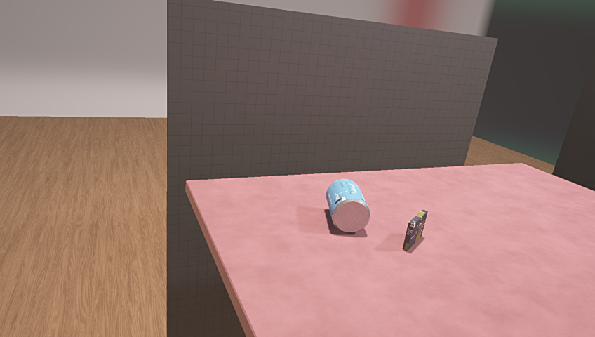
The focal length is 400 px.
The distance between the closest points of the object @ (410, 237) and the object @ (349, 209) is 7 centimeters.
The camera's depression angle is 20°.
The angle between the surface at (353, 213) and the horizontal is 90°.
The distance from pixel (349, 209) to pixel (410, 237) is 12 centimeters.
